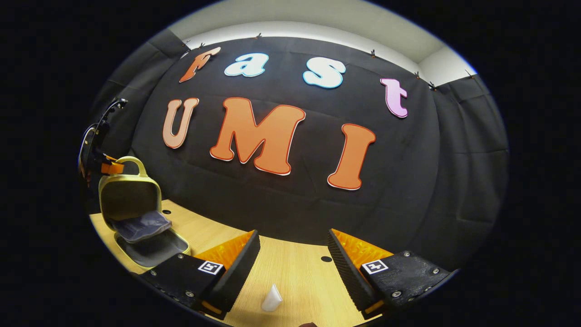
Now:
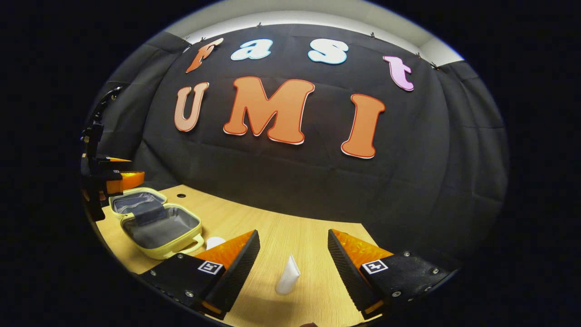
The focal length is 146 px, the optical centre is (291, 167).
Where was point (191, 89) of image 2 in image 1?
[181, 103]
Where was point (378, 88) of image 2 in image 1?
[371, 116]
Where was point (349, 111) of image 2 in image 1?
[338, 142]
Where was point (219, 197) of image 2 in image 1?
[205, 217]
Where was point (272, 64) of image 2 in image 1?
[265, 84]
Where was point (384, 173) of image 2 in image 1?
[368, 203]
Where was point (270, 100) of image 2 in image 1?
[259, 127]
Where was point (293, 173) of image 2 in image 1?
[278, 201]
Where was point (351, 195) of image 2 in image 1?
[334, 223]
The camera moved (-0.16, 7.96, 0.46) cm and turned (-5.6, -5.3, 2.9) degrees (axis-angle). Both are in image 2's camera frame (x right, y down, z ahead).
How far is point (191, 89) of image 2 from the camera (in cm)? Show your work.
Same point in image 1: (181, 103)
Lens distortion: too large to triangulate
Depth by eye ≈ 56.3 cm
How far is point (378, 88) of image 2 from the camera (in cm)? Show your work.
Same point in image 1: (371, 116)
Lens distortion: too large to triangulate
Depth by eye ≈ 49.5 cm
